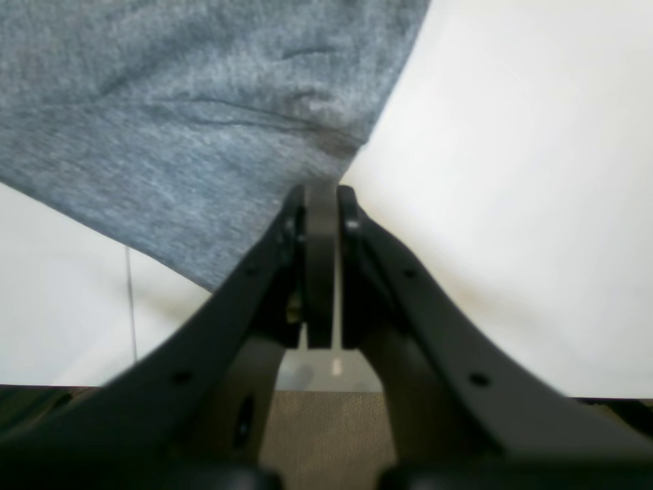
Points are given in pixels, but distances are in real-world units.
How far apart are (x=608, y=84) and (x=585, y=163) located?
37mm

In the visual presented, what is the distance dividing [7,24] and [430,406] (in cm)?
23.1

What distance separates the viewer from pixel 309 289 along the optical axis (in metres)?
0.09

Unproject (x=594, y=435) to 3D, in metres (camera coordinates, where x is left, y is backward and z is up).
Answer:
(-0.036, -0.049, -0.025)

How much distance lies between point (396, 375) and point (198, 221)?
12.6 centimetres

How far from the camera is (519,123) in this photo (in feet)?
0.59

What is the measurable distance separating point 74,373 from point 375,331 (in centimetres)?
19.2

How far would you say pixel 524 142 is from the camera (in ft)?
0.59

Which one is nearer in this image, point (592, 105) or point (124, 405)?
point (124, 405)

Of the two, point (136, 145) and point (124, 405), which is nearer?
point (124, 405)

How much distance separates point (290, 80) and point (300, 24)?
0.03 metres

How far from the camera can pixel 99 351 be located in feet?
0.65

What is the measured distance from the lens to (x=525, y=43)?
0.17 meters

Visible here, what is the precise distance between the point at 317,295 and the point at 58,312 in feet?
0.58

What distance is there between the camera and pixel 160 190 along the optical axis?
16.8cm

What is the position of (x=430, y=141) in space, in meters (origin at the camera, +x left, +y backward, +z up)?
(-0.050, -0.181, 0.050)

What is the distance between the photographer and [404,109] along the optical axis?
0.18 metres

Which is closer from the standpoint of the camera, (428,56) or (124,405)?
(124,405)

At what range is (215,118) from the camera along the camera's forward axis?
0.16m

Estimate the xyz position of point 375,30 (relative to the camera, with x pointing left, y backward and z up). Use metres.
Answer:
(-0.021, -0.160, 0.092)

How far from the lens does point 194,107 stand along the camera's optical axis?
0.524 ft
